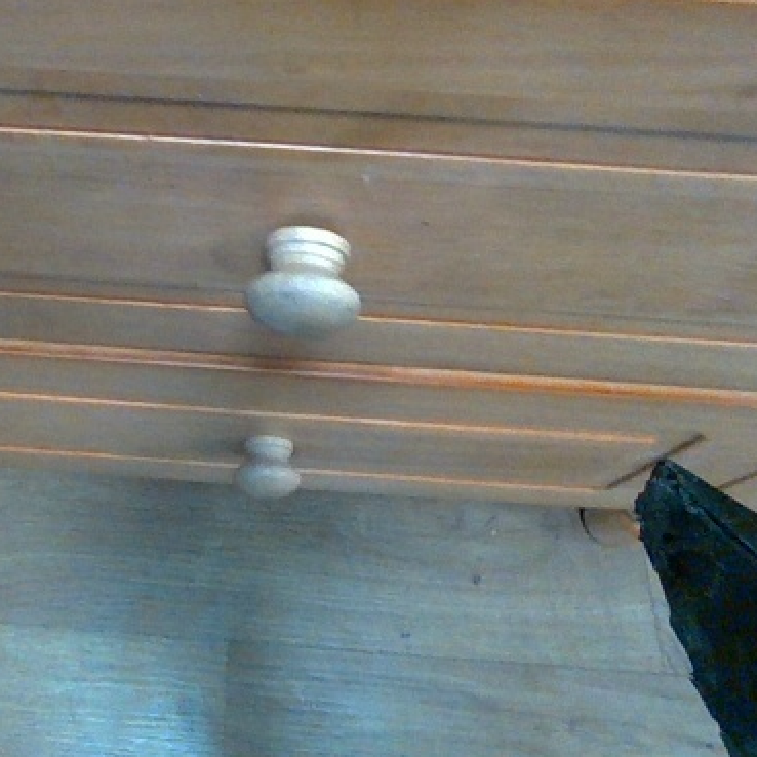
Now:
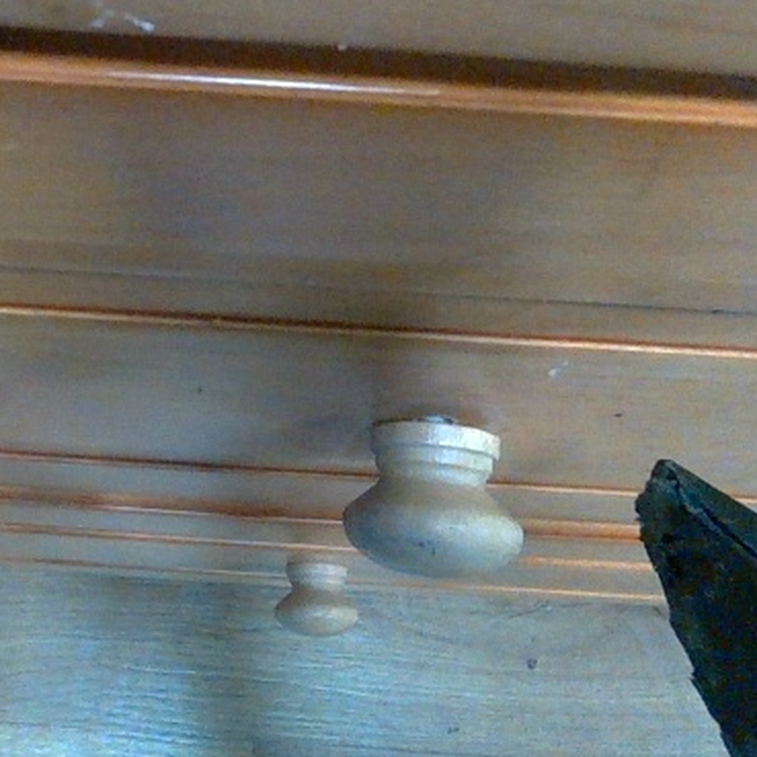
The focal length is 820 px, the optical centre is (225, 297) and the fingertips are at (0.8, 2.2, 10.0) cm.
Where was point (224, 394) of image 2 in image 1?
[167, 210]
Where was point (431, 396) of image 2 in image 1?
[300, 206]
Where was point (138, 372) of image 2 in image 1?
[107, 181]
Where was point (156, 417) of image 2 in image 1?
[122, 230]
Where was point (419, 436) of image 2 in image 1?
[292, 235]
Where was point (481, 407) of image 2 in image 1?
[333, 216]
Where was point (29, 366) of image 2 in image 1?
[37, 185]
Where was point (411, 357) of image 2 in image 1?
[278, 168]
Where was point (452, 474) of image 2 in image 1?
[312, 259]
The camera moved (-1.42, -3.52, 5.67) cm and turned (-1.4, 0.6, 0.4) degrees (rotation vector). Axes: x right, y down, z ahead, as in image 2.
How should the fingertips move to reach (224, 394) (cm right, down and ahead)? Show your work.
Same point in image 1: (167, 210)
Lens distortion: small
Without the rotation = (167, 210) rotated by (1.4, -0.6, -0.4) degrees = (158, 190)
Disparity in y = 190 - 394 = -204 px
Pixels from centre = 190 - 297 = -107 px
Depth = (focal length · move down - pixels from centre · move ahead) / disparity = (820 · (-3.52) - (-107) · 5.67) / (-204) = (-2886.4 - (-606.69)) / (-204) = -2279.71 / (-204) = 11.2 cm
Right of the camera = (x - centre x) · depth / focal length = (224 - 225) · 11.2 / 820 = 0.0 cm
Down from the camera = (y - centre y) · depth / focal length = (394 - 297) · 11.2 / 820 = 1.3 cm
From the fingertips = (right, down, depth) - fingertips = (0.0, 1.3, 11.2) - (0.8, 2.2, 10.0) = (-0.8, -0.9, 1.2) cm
Is that point where the fingertips would close? maybe
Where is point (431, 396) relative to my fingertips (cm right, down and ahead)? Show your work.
Same point in image 1: (300, 206)
Lens distortion: small
Without the rotation = (300, 206) rotated by (1.4, -0.6, -0.4) degrees = (291, 185)
Disparity in y = 185 - 396 = -211 px
Pixels from centre = 185 - 297 = -112 px
Depth = (focal length · move down - pixels from centre · move ahead) / disparity = (820 · (-3.52) - (-112) · 5.67) / (-211) = (-2886.4 - (-635.04)) / (-211) = -2251.36 / (-211) = 10.7 cm
Right of the camera = (x - centre x) · depth / focal length = (431 - 225) · 10.7 / 820 = 2.7 cm
Down from the camera = (y - centre y) · depth / focal length = (396 - 297) · 10.7 / 820 = 1.3 cm
From the fingertips = (right, down, depth) - fingertips = (2.7, 1.3, 10.7) - (0.8, 2.2, 10.0) = (1.9, -0.9, 0.7) cm
Is that point where the fingertips would close? maybe
